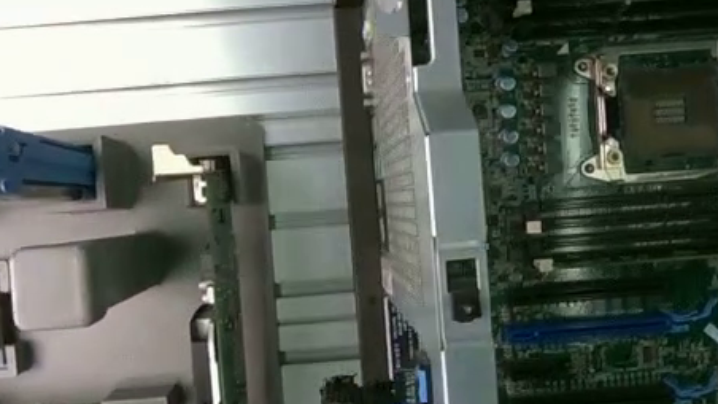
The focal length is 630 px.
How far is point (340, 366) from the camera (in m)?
0.362
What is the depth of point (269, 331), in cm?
35.9
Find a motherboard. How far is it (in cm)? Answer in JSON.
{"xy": [648, 85], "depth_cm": 34.2}
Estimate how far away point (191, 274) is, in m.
0.357
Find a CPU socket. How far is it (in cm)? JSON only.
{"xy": [669, 108], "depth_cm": 34.3}
